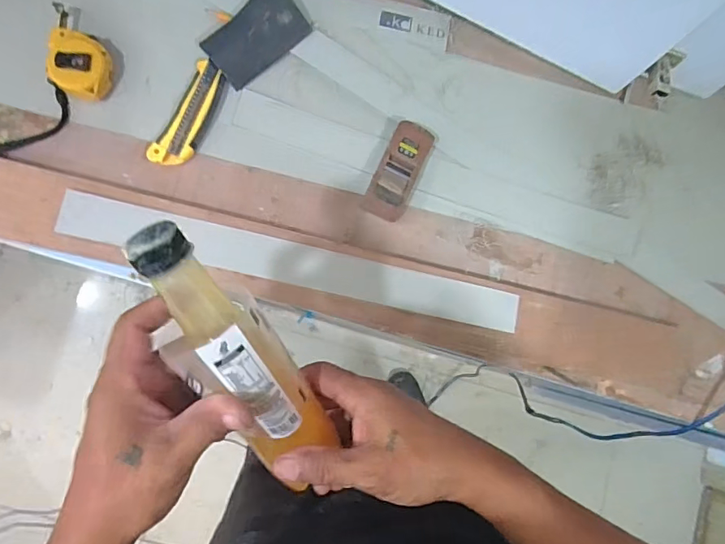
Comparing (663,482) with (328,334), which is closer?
(328,334)

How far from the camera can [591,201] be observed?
62.3 centimetres

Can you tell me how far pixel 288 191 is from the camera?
1.859ft

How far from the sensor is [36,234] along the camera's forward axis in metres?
0.504

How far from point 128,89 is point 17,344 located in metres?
1.041

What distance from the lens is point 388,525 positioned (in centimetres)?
34.8

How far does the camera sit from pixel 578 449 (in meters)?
1.406

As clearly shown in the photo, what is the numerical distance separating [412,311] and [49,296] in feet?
3.754

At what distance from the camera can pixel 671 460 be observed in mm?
1536

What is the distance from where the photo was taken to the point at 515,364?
57.5 centimetres

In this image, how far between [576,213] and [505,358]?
0.210m

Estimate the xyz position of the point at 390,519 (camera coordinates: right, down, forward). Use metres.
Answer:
(0.020, 0.175, 0.349)

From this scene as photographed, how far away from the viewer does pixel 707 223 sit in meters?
0.650

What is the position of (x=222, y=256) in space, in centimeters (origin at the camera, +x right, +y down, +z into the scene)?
(-14.9, -1.7, 52.6)

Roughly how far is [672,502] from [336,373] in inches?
65.07

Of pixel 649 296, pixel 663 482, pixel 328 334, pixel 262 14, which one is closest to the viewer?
pixel 262 14

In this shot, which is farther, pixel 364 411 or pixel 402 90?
pixel 402 90

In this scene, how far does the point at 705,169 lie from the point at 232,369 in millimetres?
674

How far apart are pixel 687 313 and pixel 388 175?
0.415 m

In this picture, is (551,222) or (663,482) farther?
(663,482)

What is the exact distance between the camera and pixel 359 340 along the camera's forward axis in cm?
138.2

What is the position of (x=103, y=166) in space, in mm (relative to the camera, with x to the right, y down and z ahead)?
(-279, -114, 531)

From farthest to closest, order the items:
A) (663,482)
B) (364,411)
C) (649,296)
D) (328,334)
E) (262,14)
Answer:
(663,482) > (328,334) > (649,296) > (262,14) > (364,411)
